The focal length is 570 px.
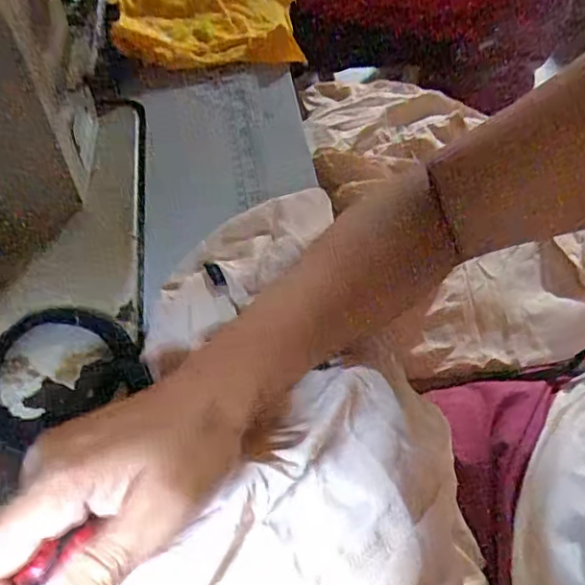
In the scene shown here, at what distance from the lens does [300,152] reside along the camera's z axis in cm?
55.3

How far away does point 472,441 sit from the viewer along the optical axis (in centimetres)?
40.9

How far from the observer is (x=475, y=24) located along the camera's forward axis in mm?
1353

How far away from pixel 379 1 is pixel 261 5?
745 millimetres

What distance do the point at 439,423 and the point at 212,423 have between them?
179 mm

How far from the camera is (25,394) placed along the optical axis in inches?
12.09

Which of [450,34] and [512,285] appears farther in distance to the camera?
[450,34]

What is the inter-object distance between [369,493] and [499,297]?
0.317m

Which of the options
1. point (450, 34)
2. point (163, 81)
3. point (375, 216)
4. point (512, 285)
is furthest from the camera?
point (450, 34)

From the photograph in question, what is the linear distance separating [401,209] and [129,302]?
0.174 metres

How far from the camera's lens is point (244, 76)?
0.508m

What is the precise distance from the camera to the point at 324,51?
125.0cm

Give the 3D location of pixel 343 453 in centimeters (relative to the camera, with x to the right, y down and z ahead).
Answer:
(2.5, 8.0, 27.8)

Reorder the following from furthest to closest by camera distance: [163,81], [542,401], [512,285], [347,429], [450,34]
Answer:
1. [450,34]
2. [512,285]
3. [163,81]
4. [542,401]
5. [347,429]

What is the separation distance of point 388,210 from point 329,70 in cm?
109.9

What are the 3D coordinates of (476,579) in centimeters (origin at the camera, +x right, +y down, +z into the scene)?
(11.9, 18.6, 36.0)

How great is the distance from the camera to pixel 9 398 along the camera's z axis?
11.99 inches

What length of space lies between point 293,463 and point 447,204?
17.9 cm

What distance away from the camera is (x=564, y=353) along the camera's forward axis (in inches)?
19.70

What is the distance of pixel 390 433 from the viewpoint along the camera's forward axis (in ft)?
0.943

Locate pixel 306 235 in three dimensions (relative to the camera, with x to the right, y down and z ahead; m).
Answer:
(0.009, -0.036, 0.378)

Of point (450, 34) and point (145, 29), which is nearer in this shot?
point (145, 29)

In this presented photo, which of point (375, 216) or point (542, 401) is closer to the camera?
point (375, 216)
